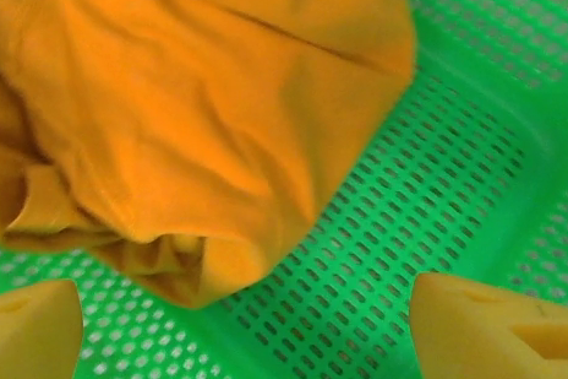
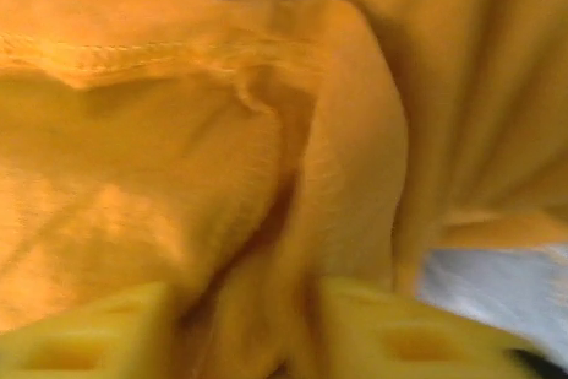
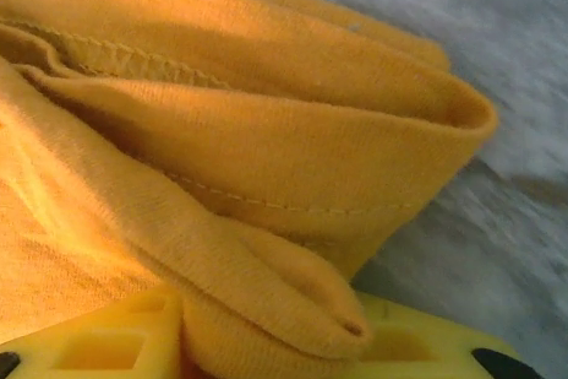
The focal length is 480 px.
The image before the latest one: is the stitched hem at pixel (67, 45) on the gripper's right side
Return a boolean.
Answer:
False
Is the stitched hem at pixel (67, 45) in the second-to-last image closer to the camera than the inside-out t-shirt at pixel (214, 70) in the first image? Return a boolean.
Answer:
True
